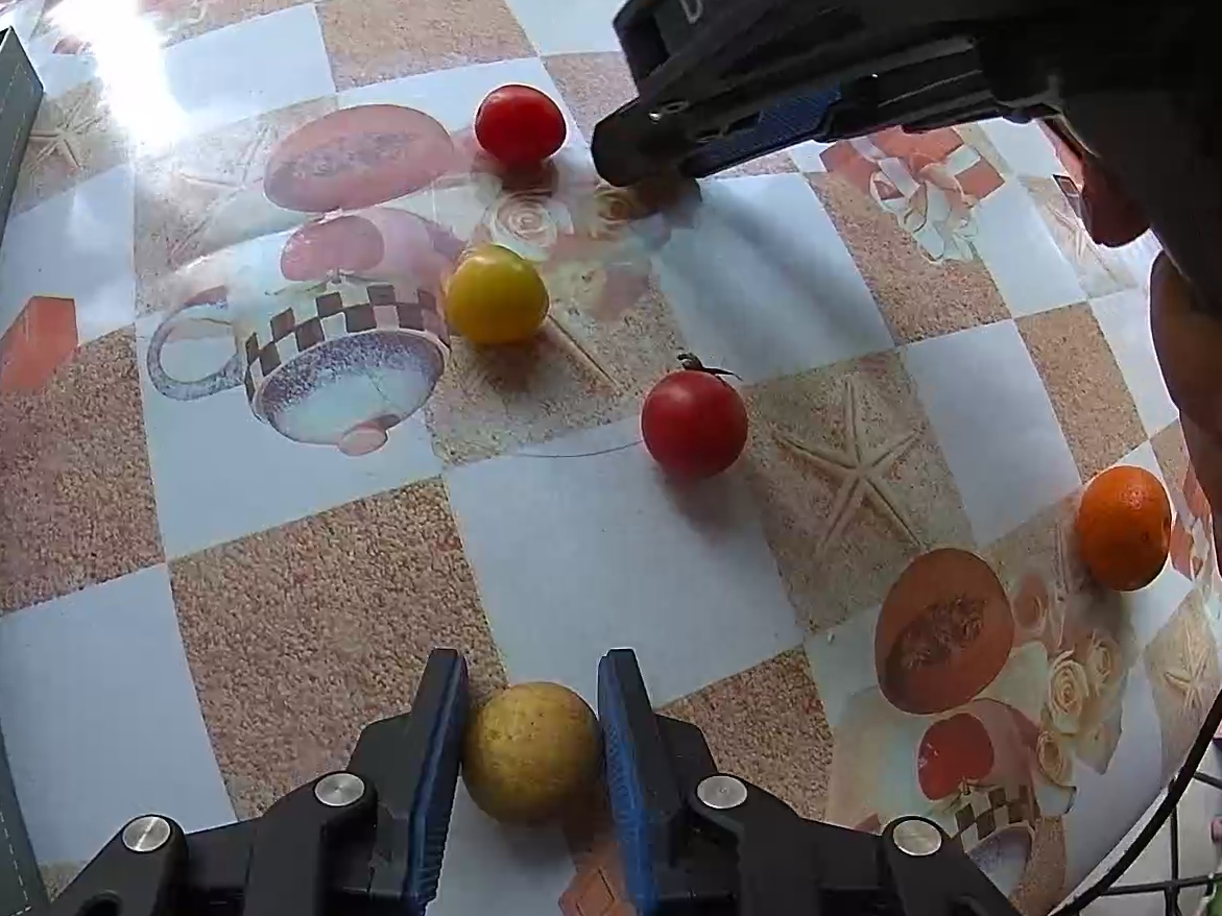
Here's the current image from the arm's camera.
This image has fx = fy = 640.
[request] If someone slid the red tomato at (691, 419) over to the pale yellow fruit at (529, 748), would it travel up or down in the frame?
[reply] Down.
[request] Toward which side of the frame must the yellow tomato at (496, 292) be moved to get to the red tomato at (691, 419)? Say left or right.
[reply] Right.
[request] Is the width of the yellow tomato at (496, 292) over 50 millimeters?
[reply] Nope.
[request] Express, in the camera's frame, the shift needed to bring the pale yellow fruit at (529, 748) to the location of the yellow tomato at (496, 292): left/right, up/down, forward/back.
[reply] Left by 7 millimeters / up by 86 millimeters / forward by 30 millimeters.
